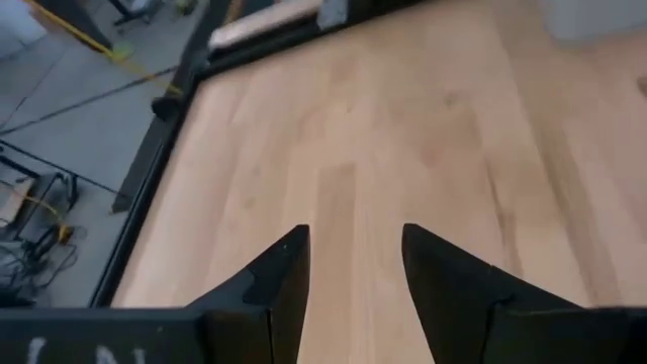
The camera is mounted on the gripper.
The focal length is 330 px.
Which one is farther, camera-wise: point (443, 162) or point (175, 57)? Point (175, 57).
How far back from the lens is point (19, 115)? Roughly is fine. Approximately 4.1 m.
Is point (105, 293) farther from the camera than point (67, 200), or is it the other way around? That's point (67, 200).
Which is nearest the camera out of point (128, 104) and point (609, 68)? Point (609, 68) sits closer.
